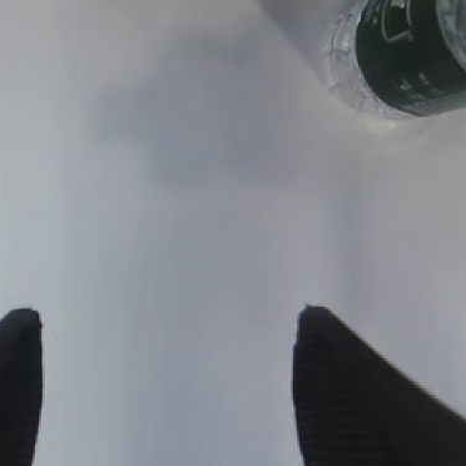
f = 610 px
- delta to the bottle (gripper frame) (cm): 8.9 to the right, 4.9 up, 9.3 forward
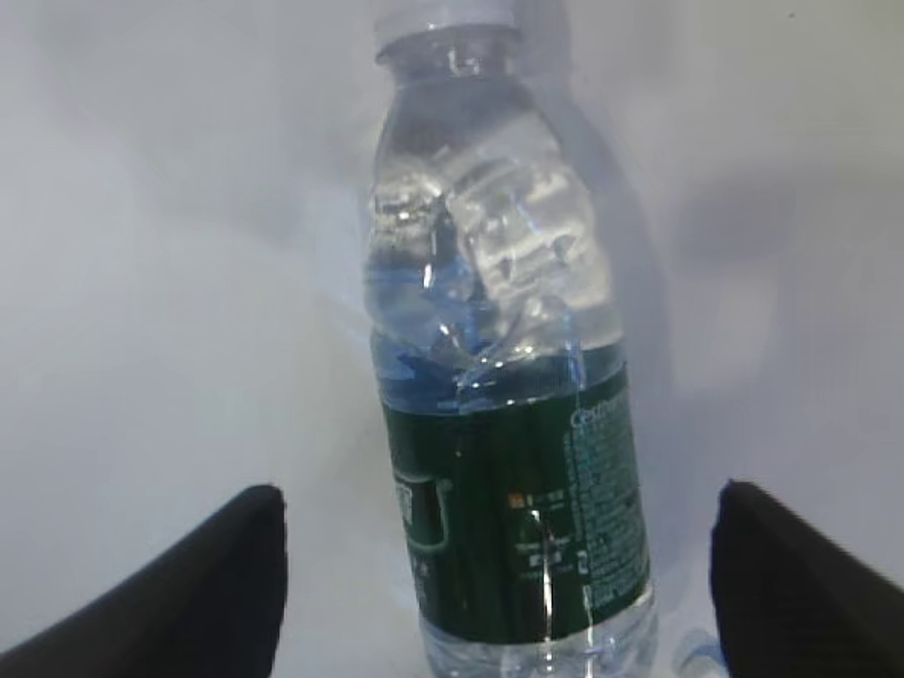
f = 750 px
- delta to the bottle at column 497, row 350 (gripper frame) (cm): 0.0 to the left, 1.4 up, 4.6 forward
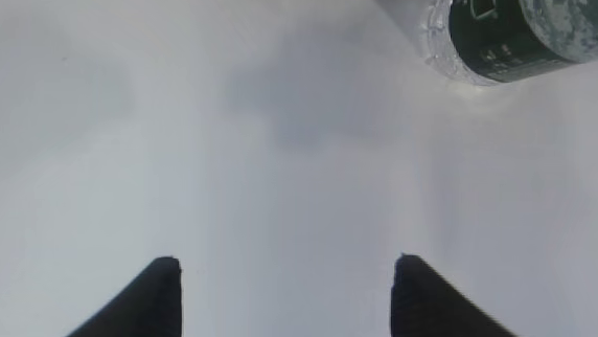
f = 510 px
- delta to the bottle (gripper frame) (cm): 8.9 to the right, 5.3 up, 9.6 forward
